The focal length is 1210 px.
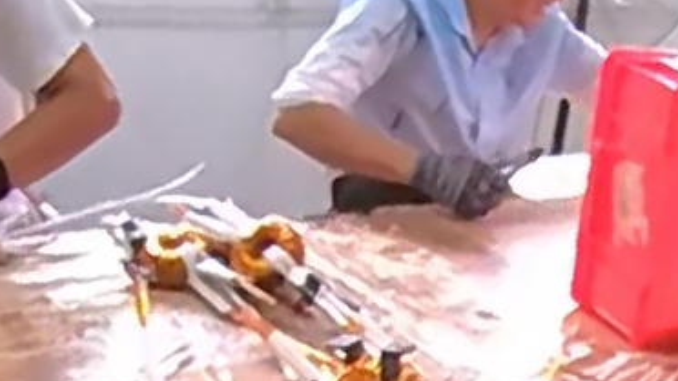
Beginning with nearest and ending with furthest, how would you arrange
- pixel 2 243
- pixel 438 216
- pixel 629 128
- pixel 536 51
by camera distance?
pixel 629 128
pixel 2 243
pixel 438 216
pixel 536 51

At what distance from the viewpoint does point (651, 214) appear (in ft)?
3.962

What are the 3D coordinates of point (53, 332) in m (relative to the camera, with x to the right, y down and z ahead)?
(-0.273, 0.136, 1.170)

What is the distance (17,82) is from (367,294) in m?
0.480

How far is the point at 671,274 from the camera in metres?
1.221

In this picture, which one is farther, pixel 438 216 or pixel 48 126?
pixel 438 216

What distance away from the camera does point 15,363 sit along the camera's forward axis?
1.097 metres

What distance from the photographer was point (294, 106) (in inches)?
66.79

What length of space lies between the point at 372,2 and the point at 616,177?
557 mm

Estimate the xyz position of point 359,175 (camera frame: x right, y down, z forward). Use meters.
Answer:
(0.032, -0.022, 1.824)

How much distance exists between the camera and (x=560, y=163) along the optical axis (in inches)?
90.79

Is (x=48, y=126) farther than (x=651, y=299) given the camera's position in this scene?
Yes

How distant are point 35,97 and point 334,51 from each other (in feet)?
1.485

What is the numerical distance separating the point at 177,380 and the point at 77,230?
0.388 m

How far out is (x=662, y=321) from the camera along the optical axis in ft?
4.040

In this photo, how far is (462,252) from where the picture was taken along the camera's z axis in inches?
60.08

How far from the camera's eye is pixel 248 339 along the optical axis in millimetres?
1196

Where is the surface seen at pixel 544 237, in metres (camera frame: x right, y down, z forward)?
(0.271, 0.062, 1.590)

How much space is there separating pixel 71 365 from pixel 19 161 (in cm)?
31.1

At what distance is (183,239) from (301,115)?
432 mm

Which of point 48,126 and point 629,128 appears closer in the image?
point 629,128

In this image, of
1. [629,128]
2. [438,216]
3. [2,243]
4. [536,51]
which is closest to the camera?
[629,128]

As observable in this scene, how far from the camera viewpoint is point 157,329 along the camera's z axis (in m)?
1.210
